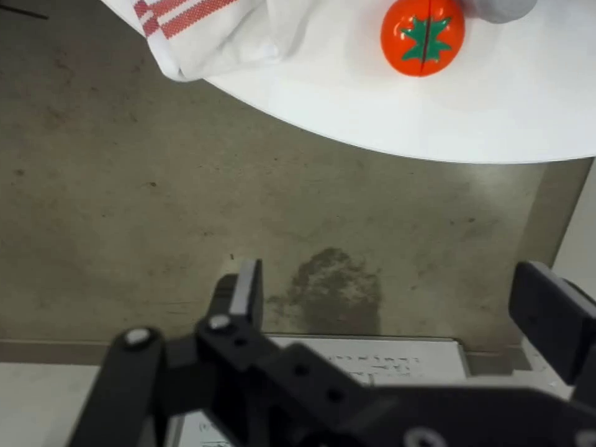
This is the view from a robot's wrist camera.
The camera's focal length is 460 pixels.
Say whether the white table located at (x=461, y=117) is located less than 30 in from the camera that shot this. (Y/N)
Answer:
Y
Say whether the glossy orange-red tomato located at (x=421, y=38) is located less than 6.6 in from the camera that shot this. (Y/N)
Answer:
N
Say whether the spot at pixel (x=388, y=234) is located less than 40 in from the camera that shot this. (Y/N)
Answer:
N
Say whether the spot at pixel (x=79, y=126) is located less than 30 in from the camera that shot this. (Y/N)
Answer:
N
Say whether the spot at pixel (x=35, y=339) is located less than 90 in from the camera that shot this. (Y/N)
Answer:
Y
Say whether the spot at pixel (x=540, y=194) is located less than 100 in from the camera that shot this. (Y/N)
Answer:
Y
